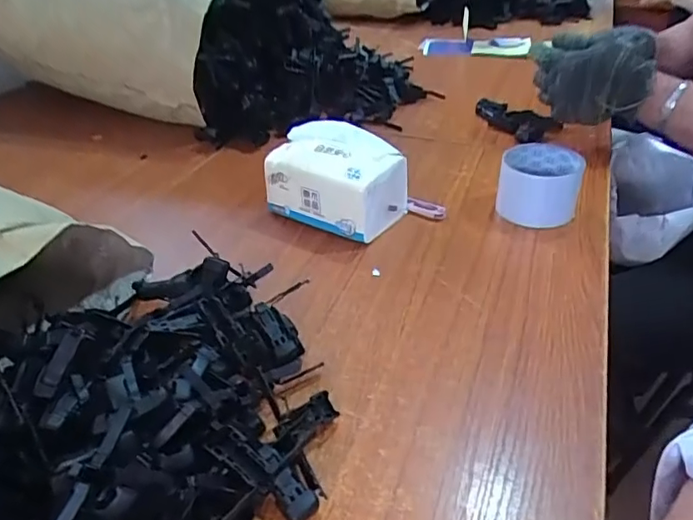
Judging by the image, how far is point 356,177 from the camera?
1.789ft

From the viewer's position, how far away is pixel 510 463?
0.368 metres

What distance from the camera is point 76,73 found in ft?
2.614

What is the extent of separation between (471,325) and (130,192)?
0.487 meters

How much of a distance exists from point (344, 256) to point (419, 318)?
11.7 centimetres

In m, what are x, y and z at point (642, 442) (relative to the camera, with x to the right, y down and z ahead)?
(0.474, 0.292, 0.892)

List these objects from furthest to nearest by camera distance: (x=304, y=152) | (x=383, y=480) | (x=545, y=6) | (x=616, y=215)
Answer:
(x=545, y=6) → (x=616, y=215) → (x=304, y=152) → (x=383, y=480)

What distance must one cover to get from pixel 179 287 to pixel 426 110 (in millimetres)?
552

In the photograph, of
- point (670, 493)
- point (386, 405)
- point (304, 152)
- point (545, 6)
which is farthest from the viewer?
point (545, 6)

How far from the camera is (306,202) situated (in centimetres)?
58.9

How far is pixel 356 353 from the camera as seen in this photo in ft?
1.484

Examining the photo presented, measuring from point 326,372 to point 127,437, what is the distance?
16.2cm

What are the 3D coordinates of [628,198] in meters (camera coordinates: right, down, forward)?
(0.441, -0.096, 0.873)

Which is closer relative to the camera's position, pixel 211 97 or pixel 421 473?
pixel 421 473

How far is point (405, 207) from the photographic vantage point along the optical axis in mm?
619

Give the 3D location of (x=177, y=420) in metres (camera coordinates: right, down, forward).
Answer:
(-0.099, 0.094, 0.326)

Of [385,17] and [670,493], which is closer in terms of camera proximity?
[670,493]

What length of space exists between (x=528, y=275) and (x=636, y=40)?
0.381m

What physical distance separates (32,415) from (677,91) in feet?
2.308

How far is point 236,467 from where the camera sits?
329mm

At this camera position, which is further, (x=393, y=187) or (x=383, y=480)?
(x=393, y=187)

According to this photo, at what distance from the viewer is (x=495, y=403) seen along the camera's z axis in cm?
40.7

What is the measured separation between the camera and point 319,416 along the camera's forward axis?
38.6 centimetres
